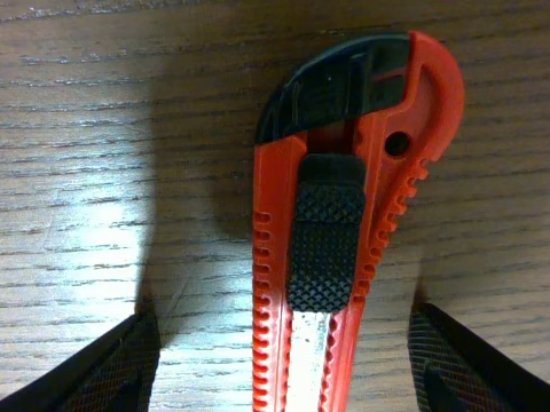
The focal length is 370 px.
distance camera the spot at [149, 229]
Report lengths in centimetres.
Around 8.6 cm
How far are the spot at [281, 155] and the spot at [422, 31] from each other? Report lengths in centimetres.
Around 3.6 cm
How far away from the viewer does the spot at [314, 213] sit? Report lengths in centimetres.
Around 7.0 cm
